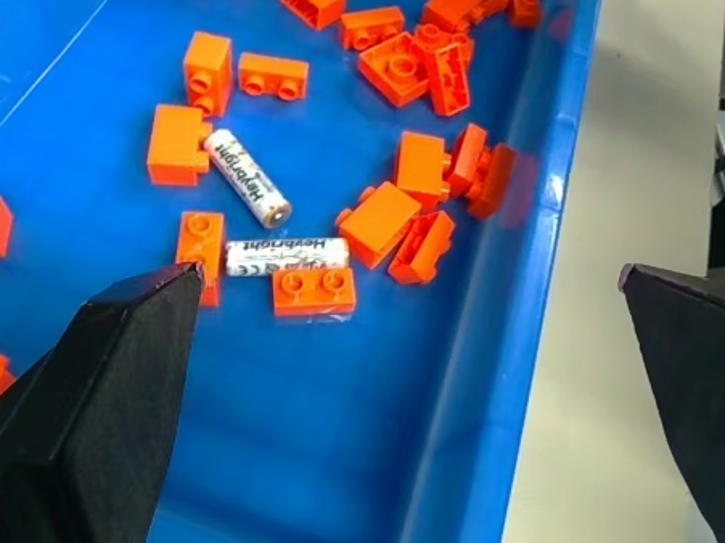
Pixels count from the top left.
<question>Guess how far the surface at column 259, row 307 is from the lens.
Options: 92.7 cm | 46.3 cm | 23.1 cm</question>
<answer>23.1 cm</answer>
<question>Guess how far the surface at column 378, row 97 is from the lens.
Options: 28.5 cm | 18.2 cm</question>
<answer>28.5 cm</answer>
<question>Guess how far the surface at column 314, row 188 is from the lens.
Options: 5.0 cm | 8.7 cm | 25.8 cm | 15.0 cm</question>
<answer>25.8 cm</answer>
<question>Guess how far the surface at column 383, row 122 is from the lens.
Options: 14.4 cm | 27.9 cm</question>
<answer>27.9 cm</answer>
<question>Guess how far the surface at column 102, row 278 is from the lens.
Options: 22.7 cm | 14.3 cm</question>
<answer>22.7 cm</answer>
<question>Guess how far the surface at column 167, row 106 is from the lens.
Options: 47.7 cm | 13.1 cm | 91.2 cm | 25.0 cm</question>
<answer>25.0 cm</answer>
